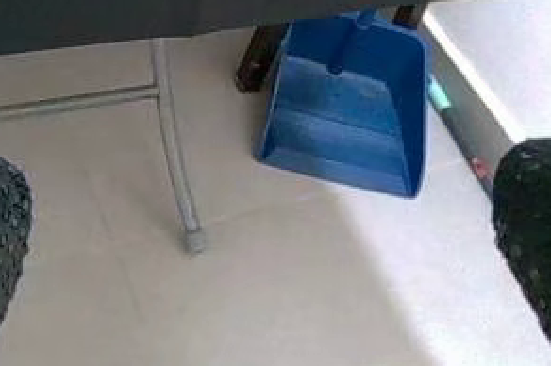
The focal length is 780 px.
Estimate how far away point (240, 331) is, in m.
0.926
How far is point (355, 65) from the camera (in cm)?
108.1
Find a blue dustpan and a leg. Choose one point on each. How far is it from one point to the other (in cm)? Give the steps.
Blue dustpan: pixel (346, 123), depth: about 104.8 cm
Leg: pixel (195, 240), depth: about 96.5 cm
Gap in the image plane: about 24.6 cm
Depth gap = 104.8 - 96.5 = 8.3 cm
Total distance = sqrt(gap in the image plane^2 + depth gap^2) = sqrt(24.6^2 + 8.3^2) = 26.0 cm
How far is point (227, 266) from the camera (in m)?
0.974
